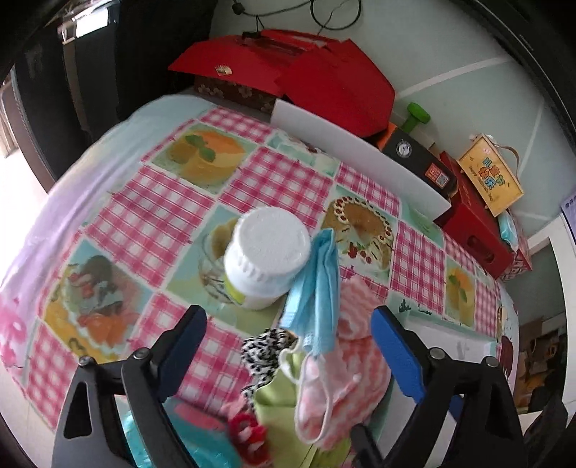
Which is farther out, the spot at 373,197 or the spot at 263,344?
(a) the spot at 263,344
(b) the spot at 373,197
(b) the spot at 373,197
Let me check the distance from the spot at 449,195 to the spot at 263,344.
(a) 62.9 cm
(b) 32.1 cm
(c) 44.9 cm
(c) 44.9 cm
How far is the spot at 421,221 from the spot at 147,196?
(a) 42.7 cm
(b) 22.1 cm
(a) 42.7 cm
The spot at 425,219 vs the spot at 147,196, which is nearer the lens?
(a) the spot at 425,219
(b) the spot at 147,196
(b) the spot at 147,196
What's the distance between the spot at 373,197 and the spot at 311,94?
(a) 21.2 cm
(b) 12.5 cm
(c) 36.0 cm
(a) 21.2 cm
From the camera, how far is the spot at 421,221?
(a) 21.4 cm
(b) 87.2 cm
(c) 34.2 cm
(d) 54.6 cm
(c) 34.2 cm
